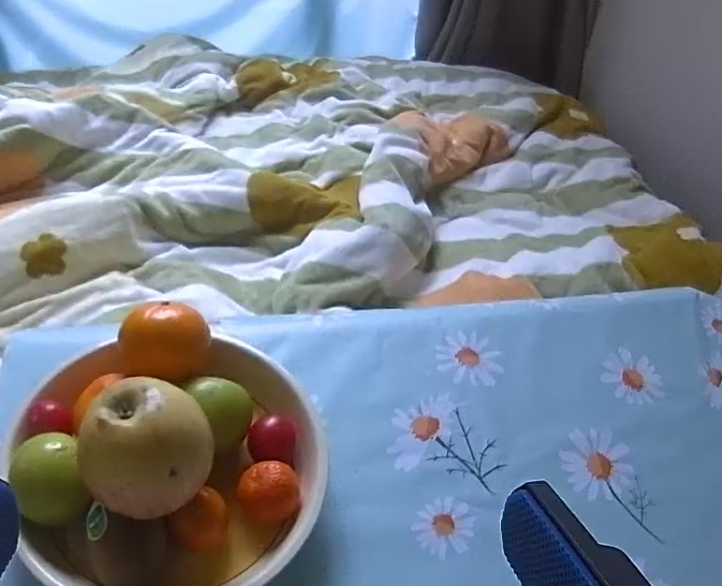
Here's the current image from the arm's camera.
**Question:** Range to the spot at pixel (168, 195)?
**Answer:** 78.9 cm.

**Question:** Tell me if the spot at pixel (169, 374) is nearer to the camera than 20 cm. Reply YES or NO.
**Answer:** NO.

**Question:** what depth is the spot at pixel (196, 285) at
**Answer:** 68.6 cm.

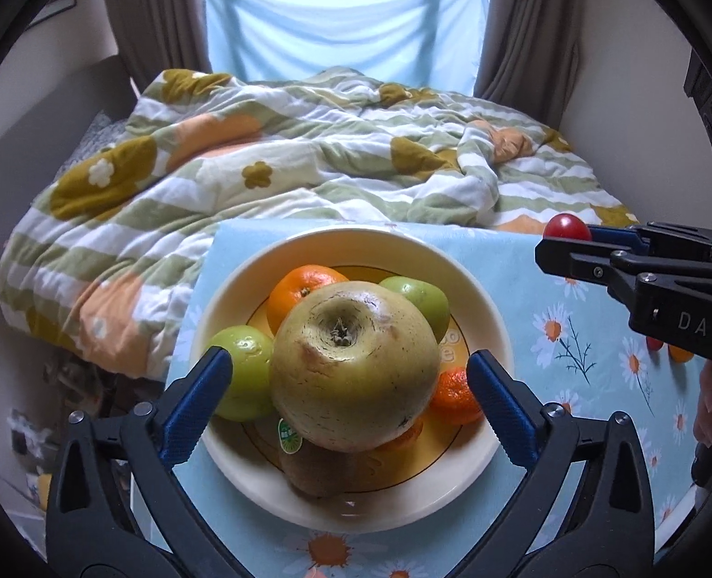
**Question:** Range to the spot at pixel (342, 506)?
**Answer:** 12.0 cm.

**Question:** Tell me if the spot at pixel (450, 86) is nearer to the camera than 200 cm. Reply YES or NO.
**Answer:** YES.

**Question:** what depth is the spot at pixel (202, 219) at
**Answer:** 51.5 cm.

